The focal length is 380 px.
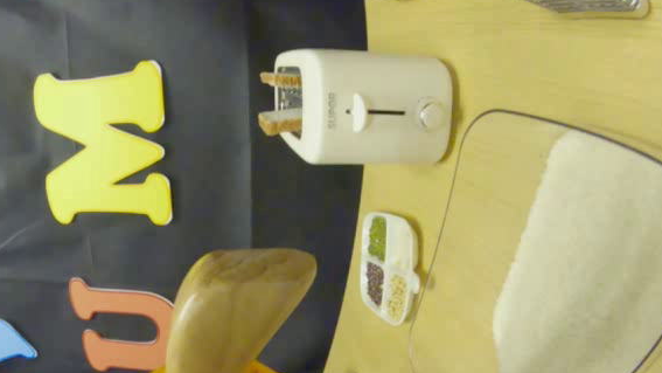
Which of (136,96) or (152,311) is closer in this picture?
(136,96)

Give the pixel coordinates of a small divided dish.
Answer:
(389, 267)

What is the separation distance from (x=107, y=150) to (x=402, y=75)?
580mm

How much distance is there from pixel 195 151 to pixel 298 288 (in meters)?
0.645

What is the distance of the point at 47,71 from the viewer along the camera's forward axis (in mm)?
555

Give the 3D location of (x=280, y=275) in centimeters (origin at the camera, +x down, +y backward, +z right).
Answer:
(2.5, -9.0, -1.2)

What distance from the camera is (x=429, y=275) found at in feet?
1.642

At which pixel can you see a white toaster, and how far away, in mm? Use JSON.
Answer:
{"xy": [369, 108], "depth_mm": 369}

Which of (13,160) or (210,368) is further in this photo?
(13,160)

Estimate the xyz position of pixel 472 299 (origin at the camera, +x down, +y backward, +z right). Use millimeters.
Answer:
(142, -407, 178)

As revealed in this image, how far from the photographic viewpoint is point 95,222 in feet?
2.227

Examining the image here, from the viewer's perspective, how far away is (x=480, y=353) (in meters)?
0.370

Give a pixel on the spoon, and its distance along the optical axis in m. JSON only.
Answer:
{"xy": [235, 322], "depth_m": 0.084}

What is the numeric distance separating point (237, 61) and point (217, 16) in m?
0.104

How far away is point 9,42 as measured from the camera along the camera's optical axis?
50.8 centimetres

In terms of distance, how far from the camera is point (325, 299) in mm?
809

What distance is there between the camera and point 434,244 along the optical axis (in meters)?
0.490

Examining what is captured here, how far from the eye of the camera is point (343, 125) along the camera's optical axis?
0.372 metres

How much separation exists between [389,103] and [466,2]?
177mm

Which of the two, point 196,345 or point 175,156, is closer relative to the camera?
point 196,345
